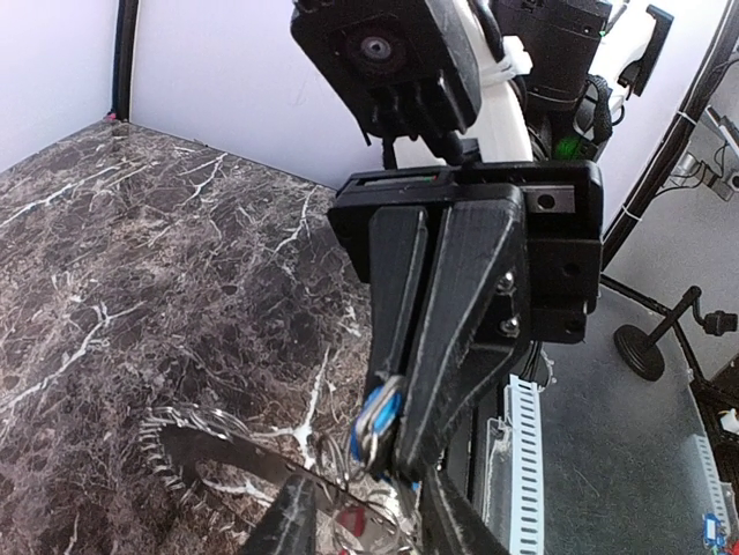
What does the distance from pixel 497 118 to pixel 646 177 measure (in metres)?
0.622

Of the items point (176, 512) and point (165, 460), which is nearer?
point (176, 512)

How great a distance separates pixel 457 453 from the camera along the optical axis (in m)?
0.336

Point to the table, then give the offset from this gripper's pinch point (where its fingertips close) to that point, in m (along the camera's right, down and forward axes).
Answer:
[140,256], offset (-0.253, -0.080, 0.313)

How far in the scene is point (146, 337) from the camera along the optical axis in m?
0.333

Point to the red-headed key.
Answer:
(352, 531)

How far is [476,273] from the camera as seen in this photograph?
0.103 m

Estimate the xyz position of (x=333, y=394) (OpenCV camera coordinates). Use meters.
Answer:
(-0.024, 0.105, 0.351)

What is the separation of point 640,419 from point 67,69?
3.532ft

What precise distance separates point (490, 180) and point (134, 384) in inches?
12.44

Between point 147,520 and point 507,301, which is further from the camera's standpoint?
point 147,520

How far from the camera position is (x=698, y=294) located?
436 millimetres

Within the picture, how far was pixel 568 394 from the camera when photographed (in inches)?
16.87

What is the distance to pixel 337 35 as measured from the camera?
0.080 m

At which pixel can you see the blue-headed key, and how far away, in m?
[381, 414], 0.092 m

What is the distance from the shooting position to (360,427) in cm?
9.0

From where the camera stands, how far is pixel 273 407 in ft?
1.064

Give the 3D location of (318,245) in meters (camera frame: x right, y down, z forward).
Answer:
(-0.054, -0.043, 0.511)

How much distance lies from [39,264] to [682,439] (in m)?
0.876

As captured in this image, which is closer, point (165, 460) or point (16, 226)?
point (165, 460)
